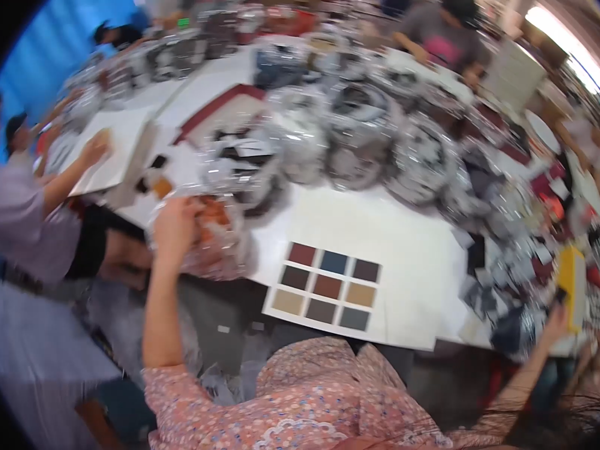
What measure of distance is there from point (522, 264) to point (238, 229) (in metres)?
0.687

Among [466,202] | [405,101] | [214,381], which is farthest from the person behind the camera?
[214,381]

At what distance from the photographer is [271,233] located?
0.580m

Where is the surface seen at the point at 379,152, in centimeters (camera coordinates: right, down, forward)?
(19.1, -17.9, 52.0)

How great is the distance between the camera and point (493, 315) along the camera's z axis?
447 mm

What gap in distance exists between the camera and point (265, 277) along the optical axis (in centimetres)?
53.7

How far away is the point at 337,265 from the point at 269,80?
25.32 inches

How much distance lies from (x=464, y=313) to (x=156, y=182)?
1008 millimetres

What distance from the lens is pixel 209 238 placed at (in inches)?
16.37

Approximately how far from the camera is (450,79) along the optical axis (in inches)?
29.04

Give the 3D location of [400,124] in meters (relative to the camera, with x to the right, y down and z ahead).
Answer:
(0.236, -0.245, 0.482)

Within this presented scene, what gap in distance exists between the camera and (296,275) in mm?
539

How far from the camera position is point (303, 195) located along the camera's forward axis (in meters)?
0.628

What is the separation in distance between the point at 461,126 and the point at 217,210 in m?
0.775

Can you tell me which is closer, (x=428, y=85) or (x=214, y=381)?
(x=428, y=85)

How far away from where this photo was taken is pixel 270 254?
56.0 centimetres

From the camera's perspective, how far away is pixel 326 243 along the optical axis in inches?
22.15

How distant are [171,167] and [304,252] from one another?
542 mm

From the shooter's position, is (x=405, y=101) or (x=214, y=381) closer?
(x=405, y=101)

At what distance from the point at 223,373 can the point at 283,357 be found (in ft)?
2.800

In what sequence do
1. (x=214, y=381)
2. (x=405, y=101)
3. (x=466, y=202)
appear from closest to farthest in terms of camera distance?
(x=466, y=202)
(x=405, y=101)
(x=214, y=381)

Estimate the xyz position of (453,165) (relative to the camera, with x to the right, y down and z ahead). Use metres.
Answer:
(0.377, -0.151, 0.467)
